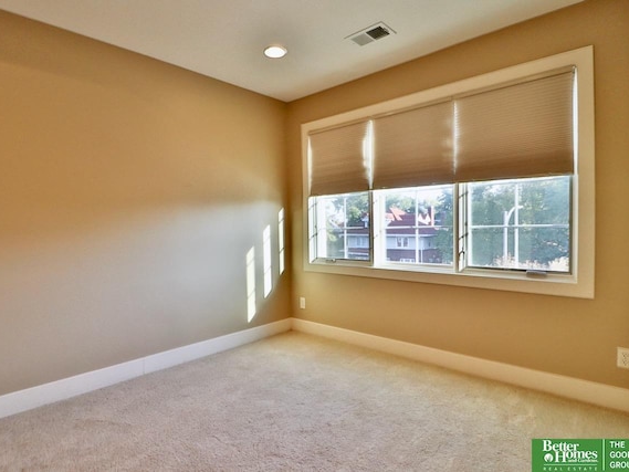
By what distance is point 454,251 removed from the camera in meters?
3.02

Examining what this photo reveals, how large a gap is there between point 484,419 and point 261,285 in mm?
2422

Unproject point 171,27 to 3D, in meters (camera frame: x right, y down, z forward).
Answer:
(-1.03, -1.50, 2.54)

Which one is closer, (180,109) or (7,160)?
(7,160)

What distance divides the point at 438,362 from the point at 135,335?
8.44 feet

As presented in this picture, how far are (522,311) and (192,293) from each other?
275cm

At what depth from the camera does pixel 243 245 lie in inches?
147

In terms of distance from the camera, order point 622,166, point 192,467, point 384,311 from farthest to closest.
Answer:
point 384,311 → point 622,166 → point 192,467

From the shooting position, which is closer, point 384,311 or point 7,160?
point 7,160

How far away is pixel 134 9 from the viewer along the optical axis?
2323 mm

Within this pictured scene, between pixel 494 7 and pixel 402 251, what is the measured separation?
200 cm

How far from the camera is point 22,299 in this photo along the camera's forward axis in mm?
2372

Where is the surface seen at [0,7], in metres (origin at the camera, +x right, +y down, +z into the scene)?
(-2.04, -1.49, 2.26)

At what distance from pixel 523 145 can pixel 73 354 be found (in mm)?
3626

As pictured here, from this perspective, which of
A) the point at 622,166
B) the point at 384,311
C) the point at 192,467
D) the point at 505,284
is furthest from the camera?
the point at 384,311

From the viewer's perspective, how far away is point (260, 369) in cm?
304

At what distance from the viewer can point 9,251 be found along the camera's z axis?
7.62 feet

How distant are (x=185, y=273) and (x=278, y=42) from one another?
212cm

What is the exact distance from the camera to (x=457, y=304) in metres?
3.00

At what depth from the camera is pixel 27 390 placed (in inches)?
93.7

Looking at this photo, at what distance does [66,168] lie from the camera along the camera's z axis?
2.56 meters

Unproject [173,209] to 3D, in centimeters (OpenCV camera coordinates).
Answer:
(-127, -24, 315)

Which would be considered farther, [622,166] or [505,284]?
[505,284]
